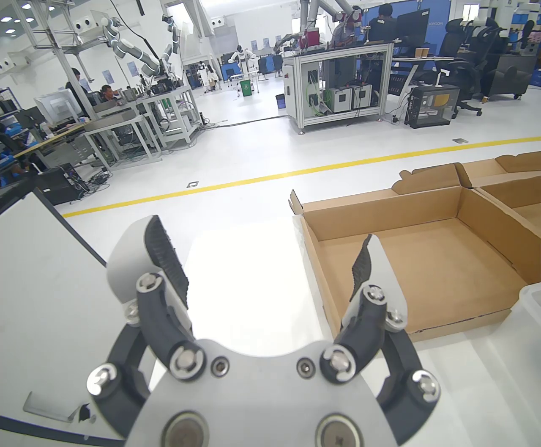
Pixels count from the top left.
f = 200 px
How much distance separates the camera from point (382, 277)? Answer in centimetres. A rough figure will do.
9 centimetres.
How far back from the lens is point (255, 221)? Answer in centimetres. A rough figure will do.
161 centimetres.
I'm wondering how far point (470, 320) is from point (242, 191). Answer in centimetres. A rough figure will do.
186 centimetres.
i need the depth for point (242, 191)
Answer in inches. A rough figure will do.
78 inches.
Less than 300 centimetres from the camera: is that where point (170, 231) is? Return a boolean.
True
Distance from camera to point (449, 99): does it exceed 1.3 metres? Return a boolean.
True
